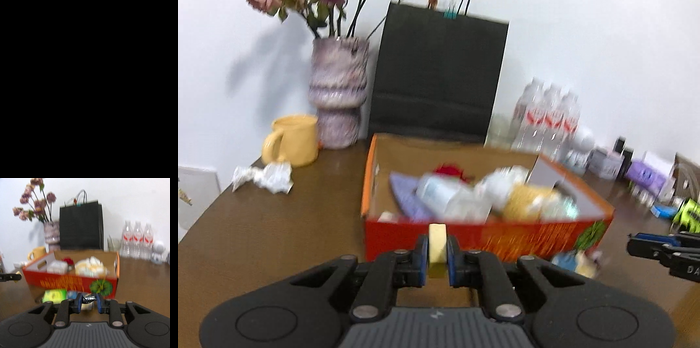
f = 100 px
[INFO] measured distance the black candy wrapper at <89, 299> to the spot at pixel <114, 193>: 24 in
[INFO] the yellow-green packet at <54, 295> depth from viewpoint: 10 in
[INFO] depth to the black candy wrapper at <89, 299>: 5 in
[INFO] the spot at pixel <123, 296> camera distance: 10 in
